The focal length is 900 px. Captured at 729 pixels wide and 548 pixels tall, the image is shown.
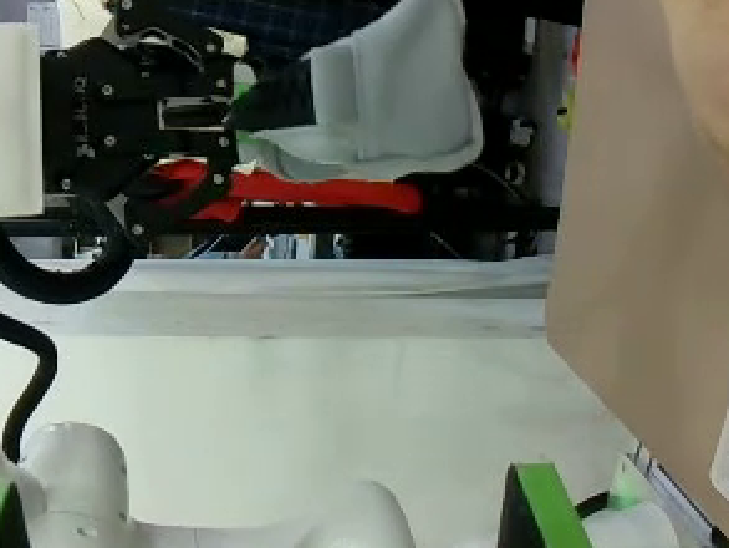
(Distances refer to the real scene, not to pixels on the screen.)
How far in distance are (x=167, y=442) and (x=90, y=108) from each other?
5.203 ft

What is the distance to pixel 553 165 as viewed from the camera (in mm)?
2970

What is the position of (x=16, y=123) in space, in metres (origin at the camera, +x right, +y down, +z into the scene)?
(-0.131, -0.057, 0.322)

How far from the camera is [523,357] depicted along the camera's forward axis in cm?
205.0

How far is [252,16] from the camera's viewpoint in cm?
173.6

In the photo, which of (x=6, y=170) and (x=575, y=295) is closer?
(x=6, y=170)

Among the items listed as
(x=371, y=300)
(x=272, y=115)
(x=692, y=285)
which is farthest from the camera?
(x=371, y=300)

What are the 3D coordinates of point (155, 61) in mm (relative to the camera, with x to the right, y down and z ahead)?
(-102, -105, 429)

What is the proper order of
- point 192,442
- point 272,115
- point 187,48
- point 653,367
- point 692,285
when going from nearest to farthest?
1. point 272,115
2. point 187,48
3. point 692,285
4. point 653,367
5. point 192,442

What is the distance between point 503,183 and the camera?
310.3cm

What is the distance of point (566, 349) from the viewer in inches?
37.80

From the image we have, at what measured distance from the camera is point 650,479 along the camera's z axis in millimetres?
1013

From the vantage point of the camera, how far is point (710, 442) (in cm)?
69.4

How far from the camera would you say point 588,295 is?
35.96 inches

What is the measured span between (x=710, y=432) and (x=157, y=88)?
1.705 ft

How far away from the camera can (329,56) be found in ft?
1.117

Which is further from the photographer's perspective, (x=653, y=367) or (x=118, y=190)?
(x=653, y=367)

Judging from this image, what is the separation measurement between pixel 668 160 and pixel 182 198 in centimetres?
48.8

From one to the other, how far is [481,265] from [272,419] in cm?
84.4

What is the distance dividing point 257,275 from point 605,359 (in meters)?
1.463

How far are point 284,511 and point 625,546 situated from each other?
123.7 centimetres

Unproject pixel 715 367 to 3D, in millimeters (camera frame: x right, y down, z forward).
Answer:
(285, 76, 694)
